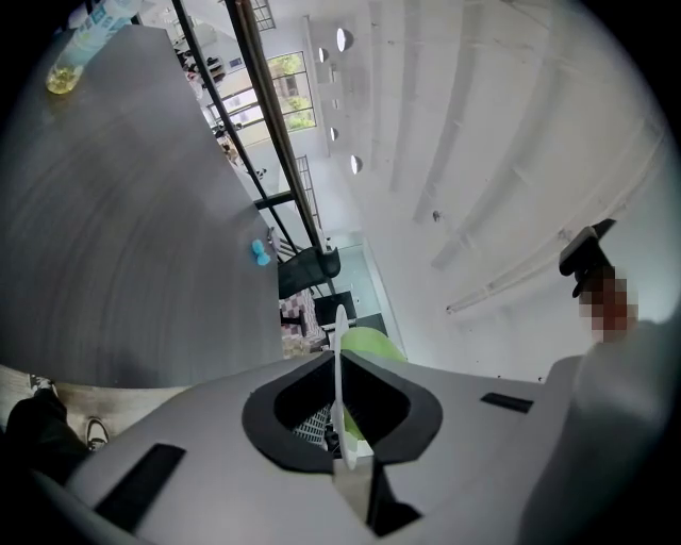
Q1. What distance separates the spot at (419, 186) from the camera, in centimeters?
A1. Approximately 337.0 centimeters.

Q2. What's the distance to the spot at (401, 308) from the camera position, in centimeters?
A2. Approximately 360.0 centimeters.

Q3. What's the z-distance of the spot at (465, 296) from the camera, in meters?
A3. Approximately 2.529 meters.

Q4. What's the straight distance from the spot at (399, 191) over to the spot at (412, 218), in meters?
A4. Approximately 0.885 meters.

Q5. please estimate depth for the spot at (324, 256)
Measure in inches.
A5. Approximately 48.7 inches.

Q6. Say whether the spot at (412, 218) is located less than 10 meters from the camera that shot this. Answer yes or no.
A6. Yes.

